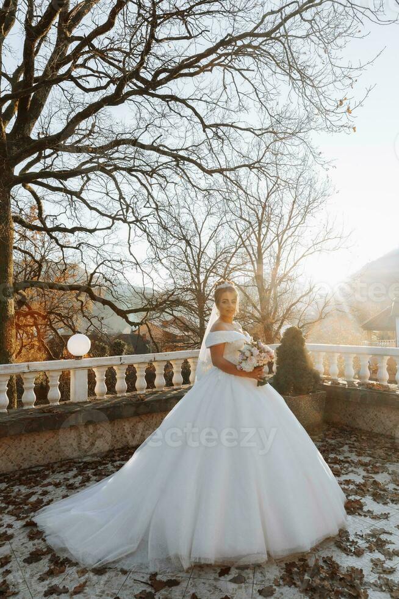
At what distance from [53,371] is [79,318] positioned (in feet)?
30.3

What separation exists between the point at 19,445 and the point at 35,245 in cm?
658

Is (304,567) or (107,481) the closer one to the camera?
(304,567)

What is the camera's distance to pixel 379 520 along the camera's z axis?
362cm

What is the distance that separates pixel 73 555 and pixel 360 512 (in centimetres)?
259

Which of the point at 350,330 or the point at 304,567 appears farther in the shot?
the point at 350,330

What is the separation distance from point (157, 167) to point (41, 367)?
568cm

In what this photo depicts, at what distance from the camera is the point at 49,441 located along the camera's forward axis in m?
5.34

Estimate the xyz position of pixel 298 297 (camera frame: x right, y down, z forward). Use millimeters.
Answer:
(4546, -70, 18234)

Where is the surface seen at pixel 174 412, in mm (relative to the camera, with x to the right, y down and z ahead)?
(-225, 1008, 3541)

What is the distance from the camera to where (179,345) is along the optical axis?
15.4m

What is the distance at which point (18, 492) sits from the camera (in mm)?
4430

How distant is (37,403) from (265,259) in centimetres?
1137

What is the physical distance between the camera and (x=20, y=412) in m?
5.28

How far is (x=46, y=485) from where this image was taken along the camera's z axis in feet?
15.2

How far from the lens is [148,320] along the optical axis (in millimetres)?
10406

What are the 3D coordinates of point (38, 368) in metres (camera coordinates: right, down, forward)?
(-2.19, 0.94, 5.41)

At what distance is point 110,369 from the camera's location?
1672 cm

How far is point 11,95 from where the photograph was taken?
6.52 metres

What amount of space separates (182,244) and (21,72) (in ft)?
27.1

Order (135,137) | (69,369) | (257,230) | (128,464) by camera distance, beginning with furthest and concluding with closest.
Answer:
1. (257,230)
2. (135,137)
3. (69,369)
4. (128,464)

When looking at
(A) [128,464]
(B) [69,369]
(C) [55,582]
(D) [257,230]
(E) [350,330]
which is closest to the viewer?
(C) [55,582]

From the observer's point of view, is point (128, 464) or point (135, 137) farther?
point (135, 137)
